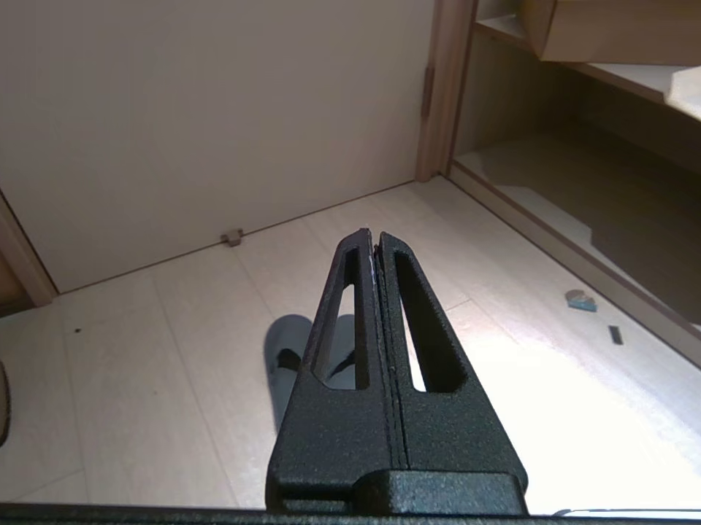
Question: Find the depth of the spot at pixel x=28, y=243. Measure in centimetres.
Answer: 90.4 cm

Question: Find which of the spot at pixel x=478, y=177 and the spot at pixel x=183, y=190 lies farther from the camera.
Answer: The spot at pixel x=478, y=177

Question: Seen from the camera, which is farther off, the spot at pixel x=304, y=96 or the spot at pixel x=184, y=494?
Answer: The spot at pixel x=304, y=96

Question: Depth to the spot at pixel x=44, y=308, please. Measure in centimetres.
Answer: 97.1 cm

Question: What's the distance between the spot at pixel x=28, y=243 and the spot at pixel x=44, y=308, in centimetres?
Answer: 15.3 cm

